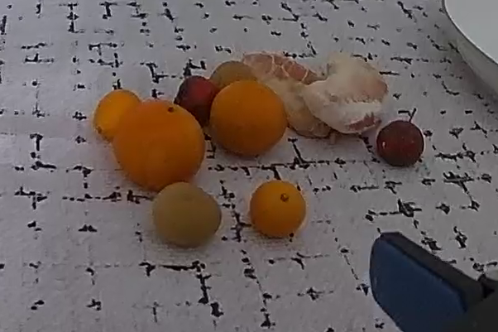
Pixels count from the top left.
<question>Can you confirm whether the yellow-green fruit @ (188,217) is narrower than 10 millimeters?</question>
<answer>No.</answer>
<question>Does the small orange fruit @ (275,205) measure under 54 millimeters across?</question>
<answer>Yes.</answer>
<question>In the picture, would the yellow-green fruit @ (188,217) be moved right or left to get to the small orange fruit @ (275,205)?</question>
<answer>right</answer>
